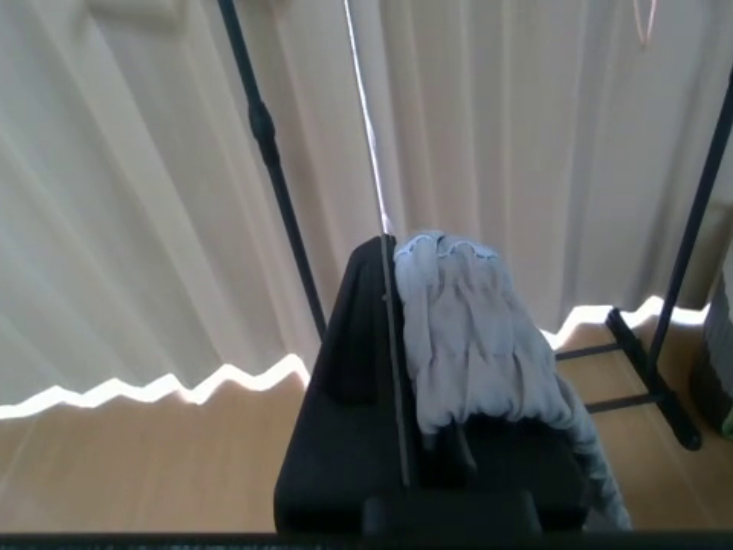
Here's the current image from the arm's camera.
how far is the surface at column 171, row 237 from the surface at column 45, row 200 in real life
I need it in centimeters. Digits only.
25.3
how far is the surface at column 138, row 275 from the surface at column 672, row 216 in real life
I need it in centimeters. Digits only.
124.3
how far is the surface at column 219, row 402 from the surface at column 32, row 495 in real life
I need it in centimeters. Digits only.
51.8
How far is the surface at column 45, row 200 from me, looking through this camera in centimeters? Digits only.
101.2
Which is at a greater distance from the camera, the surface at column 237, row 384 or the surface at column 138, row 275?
surface at column 237, row 384
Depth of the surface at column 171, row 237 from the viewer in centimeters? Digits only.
110.6
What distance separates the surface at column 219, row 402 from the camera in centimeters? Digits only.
140.1
